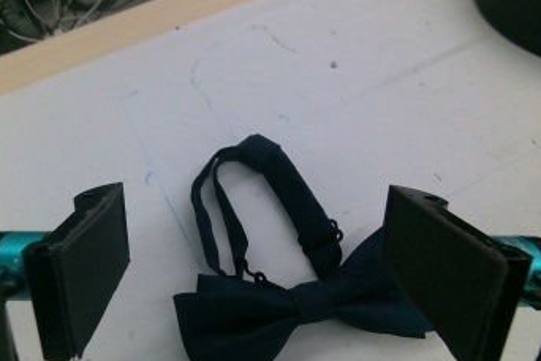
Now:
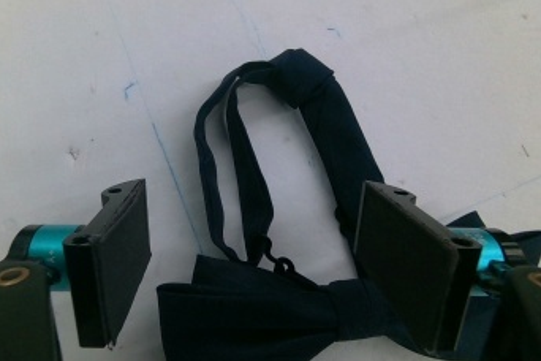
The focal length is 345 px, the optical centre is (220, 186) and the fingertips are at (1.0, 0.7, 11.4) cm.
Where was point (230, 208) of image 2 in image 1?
[223, 247]
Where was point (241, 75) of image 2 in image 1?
[219, 157]
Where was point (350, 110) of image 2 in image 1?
[294, 168]
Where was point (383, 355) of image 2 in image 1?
[348, 339]
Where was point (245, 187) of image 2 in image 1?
[230, 229]
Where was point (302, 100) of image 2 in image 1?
[262, 167]
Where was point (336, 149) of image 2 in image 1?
[289, 196]
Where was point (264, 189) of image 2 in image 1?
[240, 227]
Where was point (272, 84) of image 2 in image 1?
[242, 160]
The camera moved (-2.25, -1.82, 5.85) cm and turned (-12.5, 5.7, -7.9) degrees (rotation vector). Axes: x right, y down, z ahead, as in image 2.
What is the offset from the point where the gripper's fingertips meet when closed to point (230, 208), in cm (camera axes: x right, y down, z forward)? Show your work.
Match in image 1: (223, 247)
Lens distortion: small
With the camera's turn undone = (223, 247) rotated by (12.5, -5.7, 7.9) degrees = (186, 169)
Parallax in x = 186 - 230 = -44 px
Pixels from centre = 186 - 220 = -34 px
Depth = (focal length * move right - pixels from centre * move ahead) / parallax = (345 * (-2.25) - (-34) * 5.85) / (-44) = (-776.25 - (-198.9)) / (-44) = -577.35 / (-44) = 13.1 cm
Right of the camera = (x - centre x) * depth / focal length = (230 - 220) * 13.1 / 345 = 0.4 cm
Down from the camera = (y - centre y) * depth / focal length = (208 - 186) * 13.1 / 345 = 0.8 cm
Offset = (right, down, depth) - fingertips = (0.4, 0.8, 13.1) - (1.0, 0.7, 11.4) = (-0.6, 0.1, 1.7) cm
Between the fingers? no
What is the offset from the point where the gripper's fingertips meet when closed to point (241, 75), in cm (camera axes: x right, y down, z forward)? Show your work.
Match in image 1: (219, 157)
Lens distortion: small
With the camera's turn undone = (219, 157) rotated by (12.5, -5.7, 7.9) degrees = (193, 76)
Parallax in x = 193 - 241 = -48 px
Pixels from centre = 193 - 220 = -27 px
Depth = (focal length * move right - pixels from centre * move ahead) / parallax = (345 * (-2.25) - (-27) * 5.85) / (-48) = (-776.25 - (-157.95)) / (-48) = -618.3 / (-48) = 12.9 cm
Right of the camera = (x - centre x) * depth / focal length = (241 - 220) * 12.9 / 345 = 0.8 cm
Down from the camera = (y - centre y) * depth / focal length = (75 - 186) * 12.9 / 345 = -4.2 cm
Offset = (right, down, depth) - fingertips = (0.8, -4.2, 12.9) - (1.0, 0.7, 11.4) = (-0.2, -4.9, 1.5) cm
Between the fingers? no
